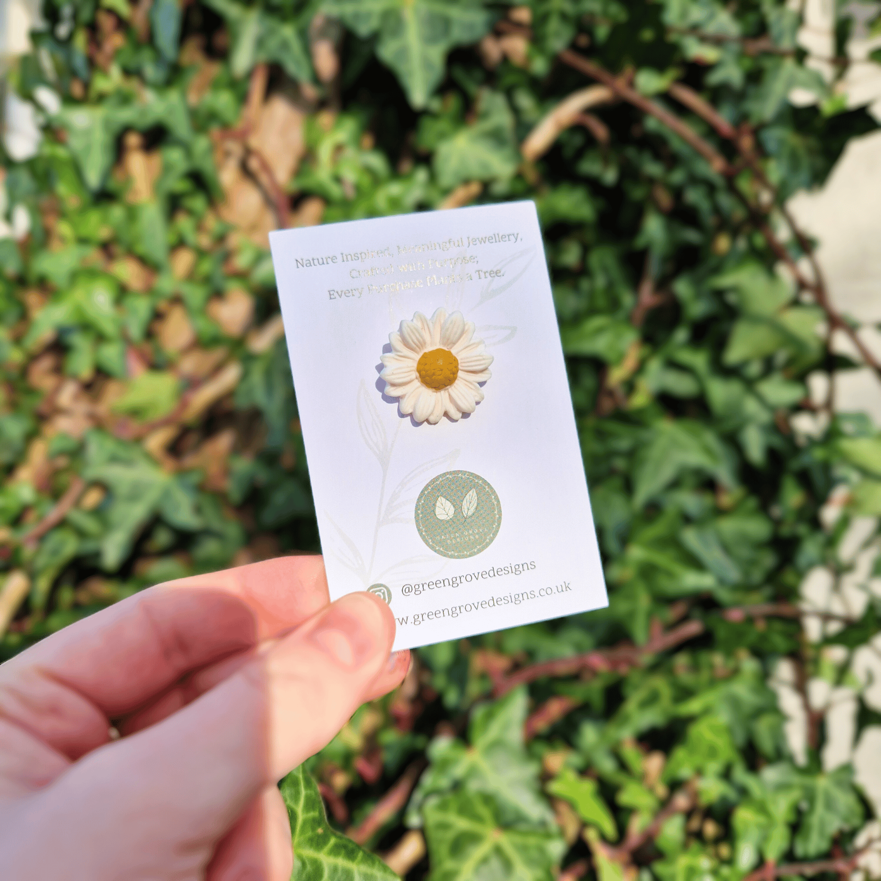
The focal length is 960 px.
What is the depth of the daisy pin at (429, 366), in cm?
19.3
